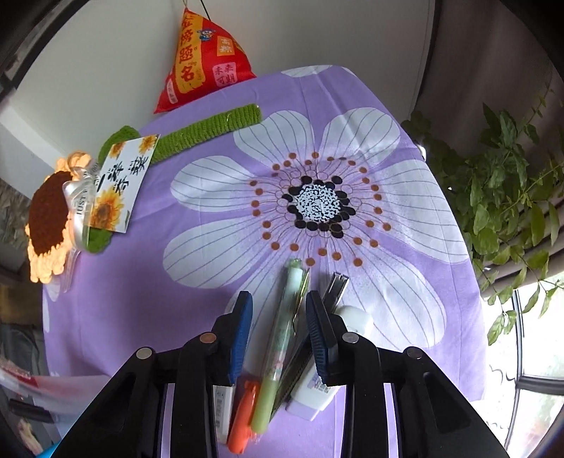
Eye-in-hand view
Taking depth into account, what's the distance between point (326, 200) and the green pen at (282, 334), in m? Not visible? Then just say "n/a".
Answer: 0.099 m
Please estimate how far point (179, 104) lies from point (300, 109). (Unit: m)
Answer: 0.233 m
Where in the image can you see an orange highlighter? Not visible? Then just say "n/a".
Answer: (243, 419)
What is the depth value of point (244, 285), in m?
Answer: 0.147 m
